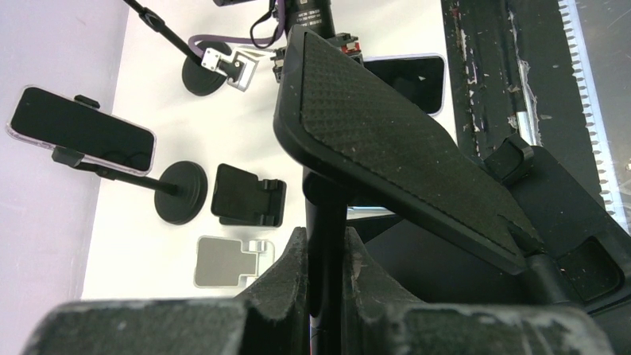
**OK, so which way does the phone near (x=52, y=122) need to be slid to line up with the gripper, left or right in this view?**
Right.

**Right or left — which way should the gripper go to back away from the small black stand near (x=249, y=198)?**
Right.

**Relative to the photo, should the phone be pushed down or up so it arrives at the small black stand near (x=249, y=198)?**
Down.

